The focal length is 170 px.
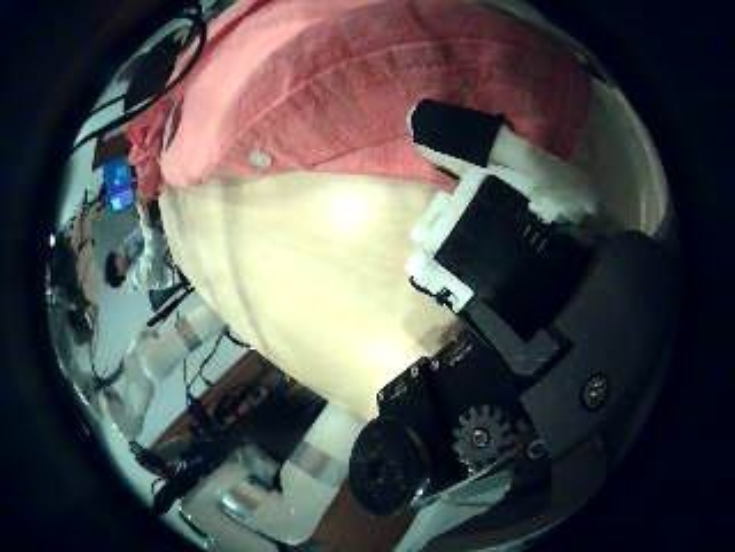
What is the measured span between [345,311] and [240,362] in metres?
1.927

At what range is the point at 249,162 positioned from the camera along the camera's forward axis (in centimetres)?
9.8

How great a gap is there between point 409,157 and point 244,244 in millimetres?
154

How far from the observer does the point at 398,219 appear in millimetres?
76

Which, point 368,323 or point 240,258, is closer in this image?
point 368,323

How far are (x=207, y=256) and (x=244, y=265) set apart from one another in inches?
5.11

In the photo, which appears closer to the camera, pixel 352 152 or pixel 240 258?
pixel 352 152

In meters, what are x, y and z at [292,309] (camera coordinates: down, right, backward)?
(0.034, -0.062, -0.149)

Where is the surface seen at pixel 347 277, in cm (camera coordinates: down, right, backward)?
(0.3, -0.8, -10.3)

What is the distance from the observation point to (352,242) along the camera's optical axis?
92 millimetres

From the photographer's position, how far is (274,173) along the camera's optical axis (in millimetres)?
94

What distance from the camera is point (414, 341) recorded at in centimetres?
10.3

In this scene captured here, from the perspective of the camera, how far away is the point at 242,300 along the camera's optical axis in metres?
0.203

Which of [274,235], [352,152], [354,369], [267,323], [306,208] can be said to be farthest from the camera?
[267,323]

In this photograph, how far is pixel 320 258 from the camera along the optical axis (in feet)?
0.350

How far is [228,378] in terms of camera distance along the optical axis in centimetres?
118.9

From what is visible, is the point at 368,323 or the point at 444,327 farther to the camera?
the point at 368,323

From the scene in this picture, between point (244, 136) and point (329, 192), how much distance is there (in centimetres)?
8.9

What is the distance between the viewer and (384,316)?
0.342 ft

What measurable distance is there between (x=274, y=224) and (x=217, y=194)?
98 millimetres

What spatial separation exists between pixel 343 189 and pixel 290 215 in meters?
0.042

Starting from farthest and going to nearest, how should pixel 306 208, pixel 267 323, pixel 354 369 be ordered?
pixel 267 323 → pixel 354 369 → pixel 306 208

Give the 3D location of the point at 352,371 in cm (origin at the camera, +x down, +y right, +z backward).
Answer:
(9.7, -0.9, -15.3)
